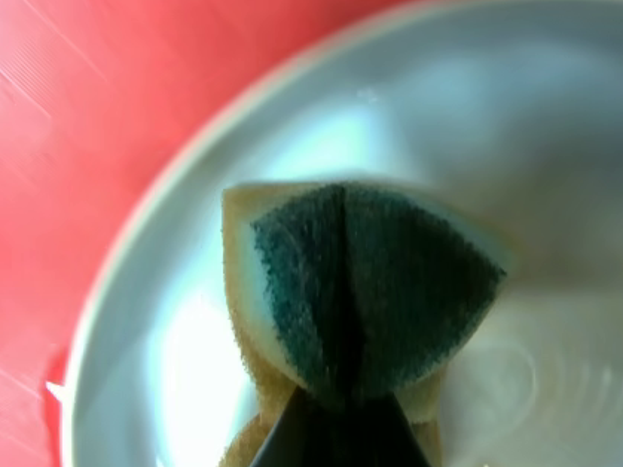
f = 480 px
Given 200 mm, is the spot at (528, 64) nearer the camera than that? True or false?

True.

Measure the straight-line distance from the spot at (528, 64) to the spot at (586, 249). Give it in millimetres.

The distance from the spot at (528, 64) to the spot at (586, 249) is 48 mm.

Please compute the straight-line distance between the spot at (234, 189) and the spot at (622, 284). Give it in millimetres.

distance from the spot at (234, 189) to the spot at (622, 284) is roughly 99 mm

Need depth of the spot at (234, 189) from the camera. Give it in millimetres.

The camera sees the spot at (234, 189) at a depth of 100 mm.

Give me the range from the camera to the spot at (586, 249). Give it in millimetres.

Along the camera's viewing axis, the spot at (586, 249) is 114 mm out.

